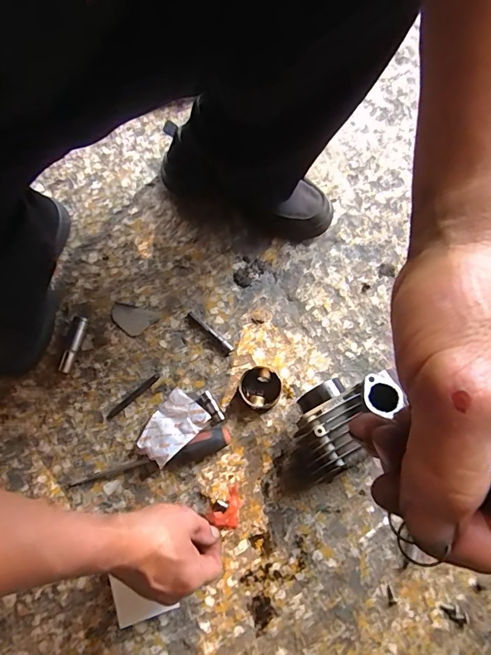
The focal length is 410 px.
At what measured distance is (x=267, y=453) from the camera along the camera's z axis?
508 millimetres

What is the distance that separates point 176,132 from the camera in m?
0.556

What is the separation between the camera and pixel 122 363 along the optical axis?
54.1 cm

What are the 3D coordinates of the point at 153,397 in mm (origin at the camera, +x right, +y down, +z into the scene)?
(-119, 90, 529)

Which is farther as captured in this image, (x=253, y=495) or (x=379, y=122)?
(x=379, y=122)

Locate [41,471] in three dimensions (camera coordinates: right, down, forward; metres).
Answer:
(-0.248, 0.175, 0.496)

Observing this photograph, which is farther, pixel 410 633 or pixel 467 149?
pixel 410 633

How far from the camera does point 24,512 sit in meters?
0.304

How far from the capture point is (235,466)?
50.3 cm

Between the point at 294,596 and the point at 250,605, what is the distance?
0.051m

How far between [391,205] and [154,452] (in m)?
0.489

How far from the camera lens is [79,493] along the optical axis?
48.9cm

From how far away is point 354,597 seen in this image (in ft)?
1.506

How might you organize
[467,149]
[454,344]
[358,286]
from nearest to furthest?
1. [454,344]
2. [467,149]
3. [358,286]

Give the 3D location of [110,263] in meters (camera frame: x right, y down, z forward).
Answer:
(-0.194, -0.091, 0.585)

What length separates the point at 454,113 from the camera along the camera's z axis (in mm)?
167

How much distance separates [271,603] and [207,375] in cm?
27.0

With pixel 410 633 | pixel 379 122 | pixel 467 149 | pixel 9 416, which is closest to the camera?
pixel 467 149

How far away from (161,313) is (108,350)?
0.086 meters

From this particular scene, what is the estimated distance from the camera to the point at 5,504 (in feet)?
0.985

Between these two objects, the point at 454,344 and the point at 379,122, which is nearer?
the point at 454,344

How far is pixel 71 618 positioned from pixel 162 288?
403mm

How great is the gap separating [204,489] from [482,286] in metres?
0.439
